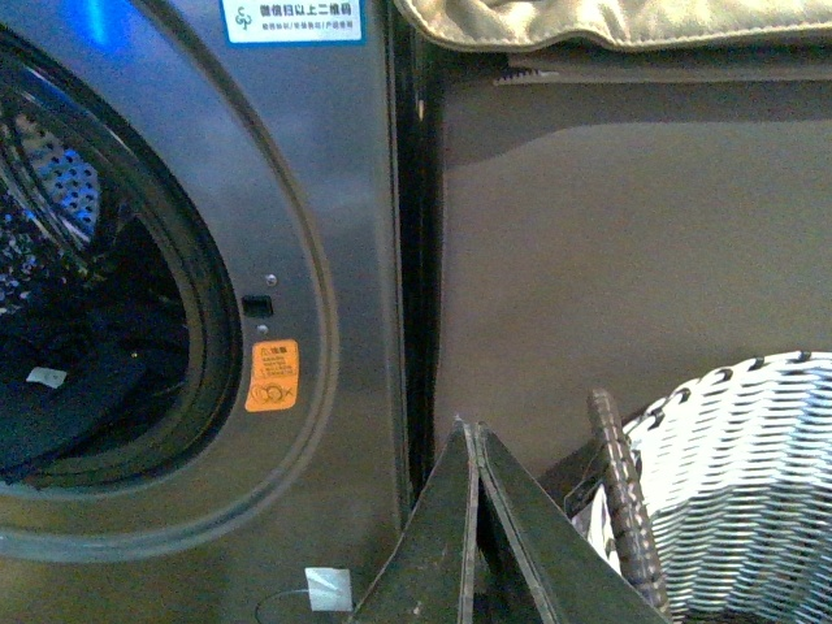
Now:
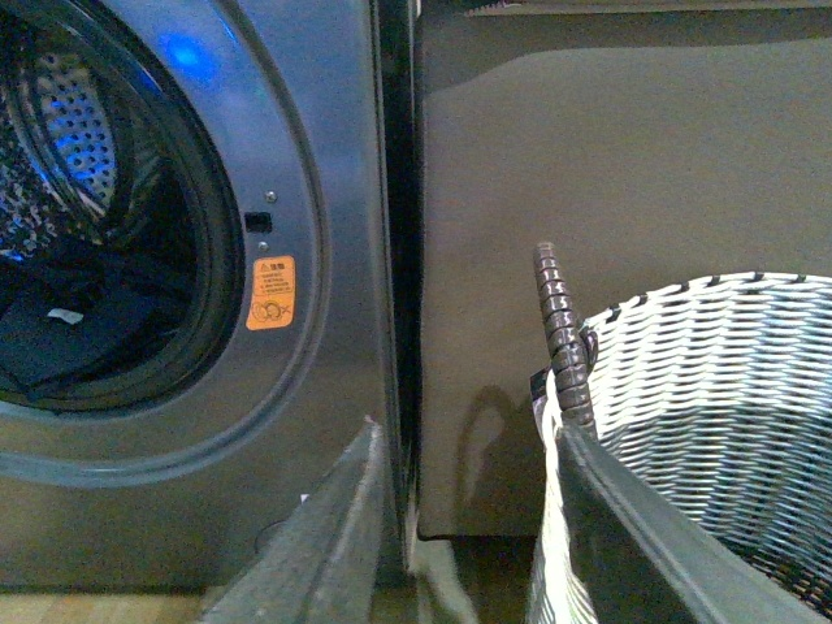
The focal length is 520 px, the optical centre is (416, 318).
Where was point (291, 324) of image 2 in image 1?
[295, 406]
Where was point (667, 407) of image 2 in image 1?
[698, 486]
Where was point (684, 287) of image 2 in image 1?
[729, 373]
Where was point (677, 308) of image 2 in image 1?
[717, 393]
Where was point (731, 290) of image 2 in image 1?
[773, 371]
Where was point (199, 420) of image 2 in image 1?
[194, 497]
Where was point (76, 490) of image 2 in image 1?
[61, 565]
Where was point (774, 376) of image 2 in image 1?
[813, 454]
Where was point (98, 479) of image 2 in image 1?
[85, 553]
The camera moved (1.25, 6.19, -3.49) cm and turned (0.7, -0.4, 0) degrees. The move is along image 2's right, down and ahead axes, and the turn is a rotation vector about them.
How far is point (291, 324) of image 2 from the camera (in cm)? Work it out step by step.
Same point in image 1: (295, 406)
Lens distortion: small
With the camera's turn undone = (295, 406) rotated by (-0.7, 0.4, 0) degrees = (299, 412)
Shift in y = 412 - 324 = 88 px
Pixels from centre = 412 - 318 = 94 px
Depth = (focal length · move down - pixels from centre · move ahead) / shift = (520 · 6.19 - 94 · (-3.49)) / 88 = (3218.8 - (-328.06)) / 88 = 3546.86 / 88 = 40.3 cm
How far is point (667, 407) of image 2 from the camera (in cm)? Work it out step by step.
Same point in image 1: (698, 486)
Lens distortion: small
With the camera's turn undone = (698, 486) rotated by (-0.7, 0.4, 0) degrees = (704, 494)
Shift in y = 494 - 407 = 87 px
Pixels from centre = 494 - 318 = 176 px
Depth = (focal length · move down - pixels from centre · move ahead) / shift = (520 · 6.19 - 176 · (-3.49)) / 87 = (3218.8 - (-614.24)) / 87 = 3833.04 / 87 = 44.1 cm
